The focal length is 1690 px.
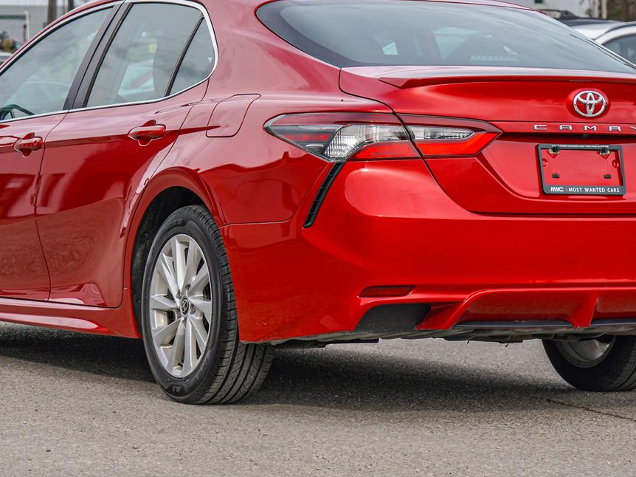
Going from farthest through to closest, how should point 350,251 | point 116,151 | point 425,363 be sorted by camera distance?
point 425,363, point 116,151, point 350,251

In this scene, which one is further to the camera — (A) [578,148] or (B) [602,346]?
(B) [602,346]

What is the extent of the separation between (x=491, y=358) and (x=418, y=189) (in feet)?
8.36

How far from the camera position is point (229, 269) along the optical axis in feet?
19.1

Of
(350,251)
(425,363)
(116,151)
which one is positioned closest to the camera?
(350,251)

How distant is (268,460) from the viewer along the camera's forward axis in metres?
5.26

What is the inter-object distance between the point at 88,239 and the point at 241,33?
1074mm

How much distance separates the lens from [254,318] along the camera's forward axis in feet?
18.8

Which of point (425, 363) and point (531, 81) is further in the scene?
point (425, 363)

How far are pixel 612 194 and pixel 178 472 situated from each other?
5.81ft

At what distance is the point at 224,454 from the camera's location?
5328 mm

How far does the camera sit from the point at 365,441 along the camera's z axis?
5610 mm

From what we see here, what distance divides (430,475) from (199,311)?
1.28 m

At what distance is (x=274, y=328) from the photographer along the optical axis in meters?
5.68

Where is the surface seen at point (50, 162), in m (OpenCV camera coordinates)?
(-1.10, -0.31, 6.92)

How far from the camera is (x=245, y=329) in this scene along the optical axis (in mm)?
5777

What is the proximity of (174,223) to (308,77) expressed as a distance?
0.76 metres

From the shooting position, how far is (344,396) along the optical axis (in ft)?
21.5

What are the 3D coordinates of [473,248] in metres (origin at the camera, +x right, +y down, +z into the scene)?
(0.51, 0.03, 5.54)

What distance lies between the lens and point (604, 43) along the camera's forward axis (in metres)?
20.4

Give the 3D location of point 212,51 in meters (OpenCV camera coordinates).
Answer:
(-0.39, -0.70, 6.29)

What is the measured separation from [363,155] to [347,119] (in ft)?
0.43

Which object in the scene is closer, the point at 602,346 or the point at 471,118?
the point at 471,118
